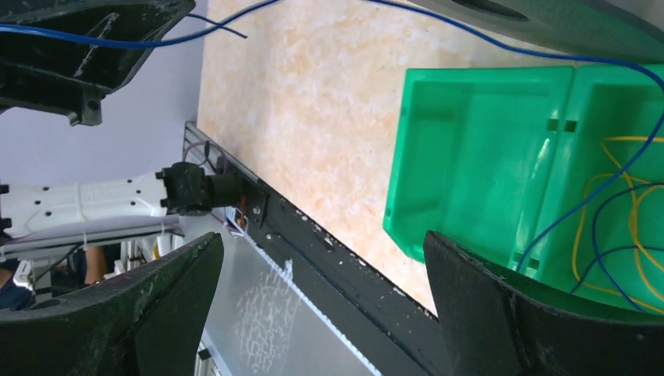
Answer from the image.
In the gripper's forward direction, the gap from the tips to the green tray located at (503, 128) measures 6.1 inches.
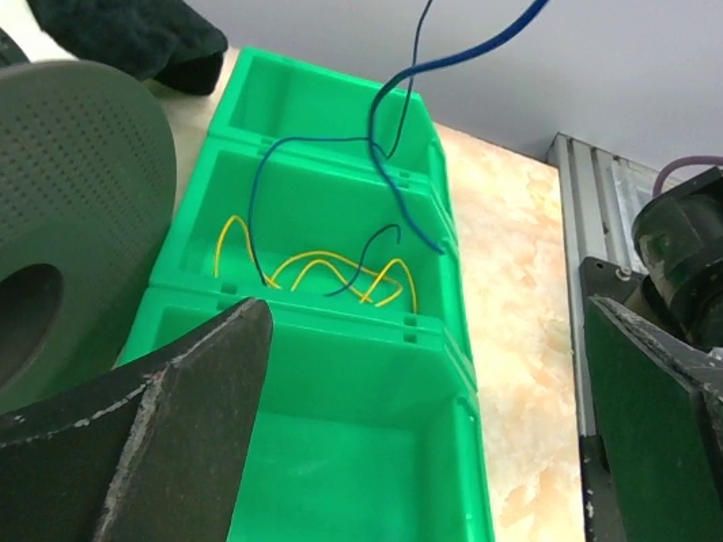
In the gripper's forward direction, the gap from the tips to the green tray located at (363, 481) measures 0.8 inches.
